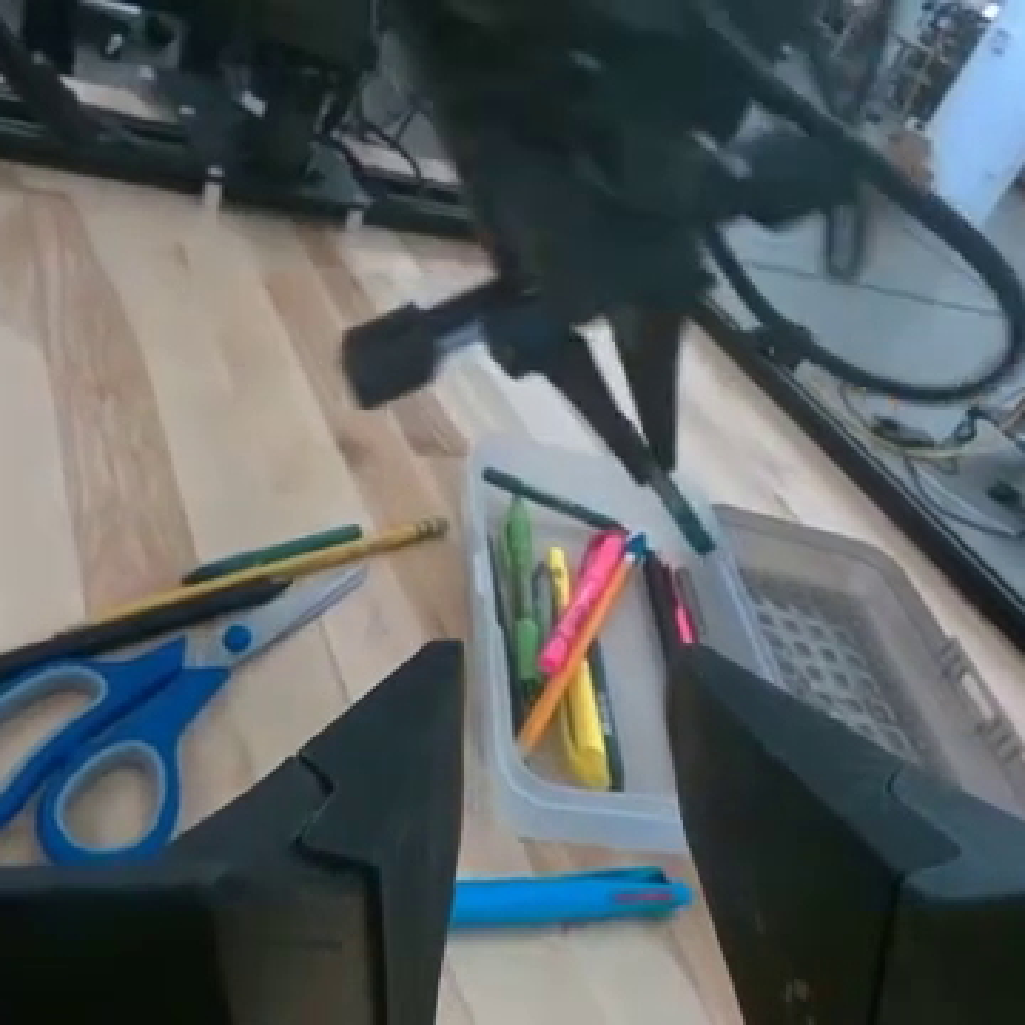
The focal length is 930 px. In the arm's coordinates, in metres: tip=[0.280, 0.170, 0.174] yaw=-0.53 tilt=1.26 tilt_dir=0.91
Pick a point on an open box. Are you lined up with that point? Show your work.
Open box: at (568, 670)
Going straight down, the gripper lands: below the image
Gap right in the image ≈ 0.100 m
Gap up in the image ≈ 0.183 m
Image right, in the arm's axes = (cos(yaw), sin(yaw)) = (cos(-0.53), sin(-0.53)) = (0.863, -0.506)
Image up, in the arm's axes = (-sin(yaw), cos(yaw)) = (0.506, 0.863)
Move = gap right · image right + gap up · image up = 0.100 · (0.863, -0.506) + 0.183 · (0.506, 0.863) = (0.179, 0.107) m
New position = tip + move = (0.280, 0.170) + (0.179, 0.107) = (0.459, 0.277) m
Distance to move = √(0.179² + 0.107²) = 0.209 m
Lined up (within 0.02 m)? 0.209 ≥ 0.02, so no
